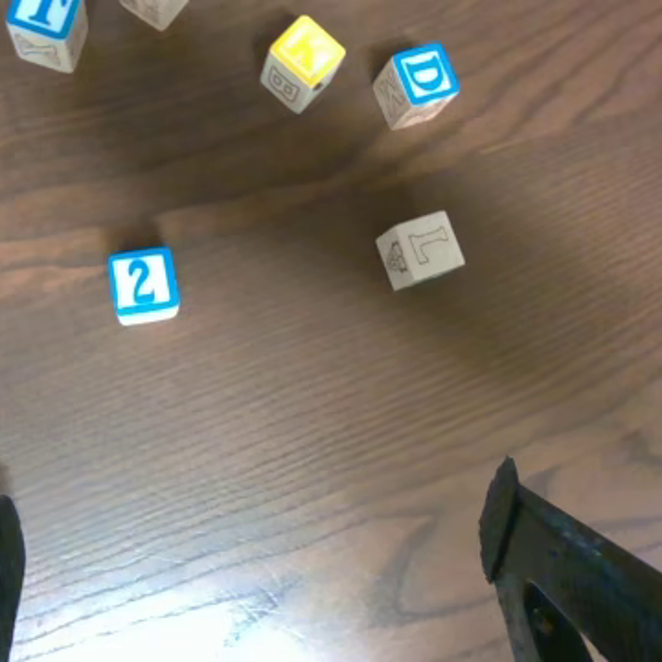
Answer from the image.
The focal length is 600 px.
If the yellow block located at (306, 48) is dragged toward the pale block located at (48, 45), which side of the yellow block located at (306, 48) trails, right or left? right
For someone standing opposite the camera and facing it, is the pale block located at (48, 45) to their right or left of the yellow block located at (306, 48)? right
